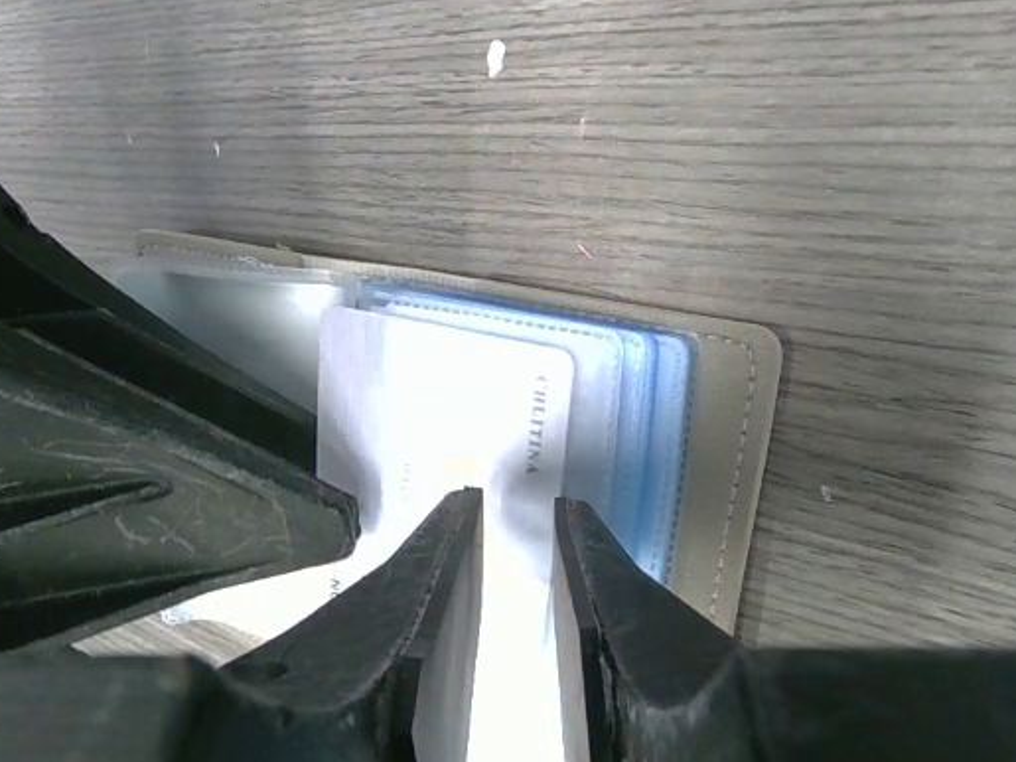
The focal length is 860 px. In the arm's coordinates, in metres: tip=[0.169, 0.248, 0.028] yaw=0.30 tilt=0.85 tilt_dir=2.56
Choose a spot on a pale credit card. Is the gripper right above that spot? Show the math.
Pale credit card: at (444, 399)
Spot straight below the gripper: (540, 503)
Gap right in the picture ~ -0.020 m
Gap up in the picture ~ 0.017 m
Picture right, in the arm's axes = (cos(yaw), sin(yaw)) = (cos(0.30), sin(0.30)) = (0.955, 0.296)
Picture up, in the arm's axes = (-sin(yaw), cos(yaw)) = (-0.296, 0.955)
Move = gap right * picture right + gap up * picture up = -0.020 * (0.955, 0.296) + 0.017 * (-0.296, 0.955) = (-0.024, 0.010) m
Target = tip + move = (0.169, 0.248) + (-0.024, 0.010) = (0.145, 0.258) m
Distance to move = sqrt((-0.024)**2 + 0.010**2) = 0.026 m
Lined up (within 0.02 m)? 0.026 >= 0.02, so no
